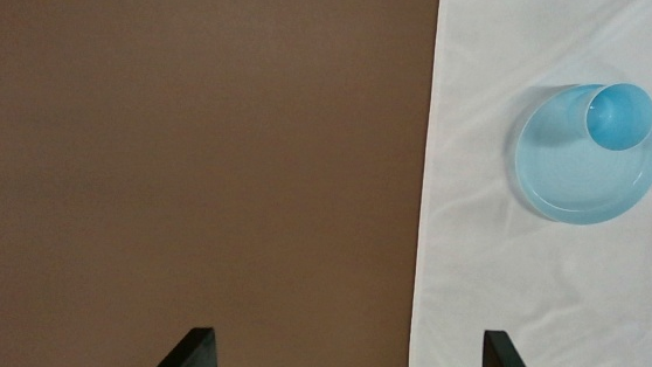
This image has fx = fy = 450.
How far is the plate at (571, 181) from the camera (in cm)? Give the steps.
Actual span ≈ 18.3 cm
Edges: (527, 122), (642, 197)
Apparent span = √((642 − 527)² + (197 − 122)²) = 137 px
Depth = focal length × actual span ÷ apparent span = 450 × 18.3 ÷ 137 = 60.1 cm
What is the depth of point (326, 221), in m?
0.640
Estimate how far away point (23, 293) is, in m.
0.702
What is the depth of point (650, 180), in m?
0.588
